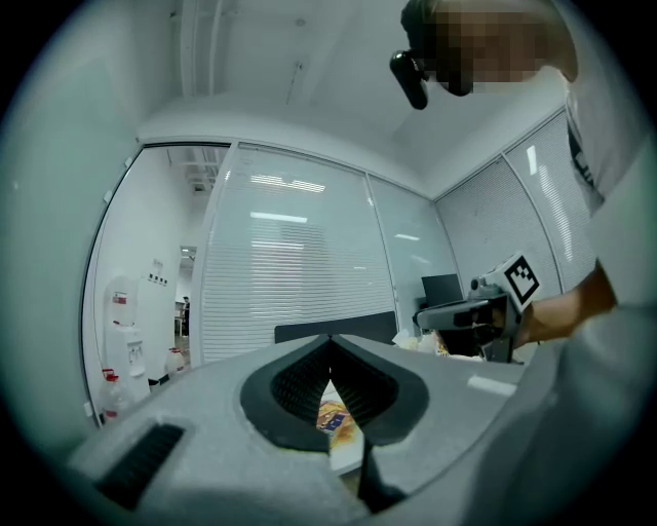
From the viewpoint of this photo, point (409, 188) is 1.799 m away.
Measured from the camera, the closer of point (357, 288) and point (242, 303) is point (242, 303).
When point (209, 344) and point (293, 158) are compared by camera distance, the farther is point (293, 158).
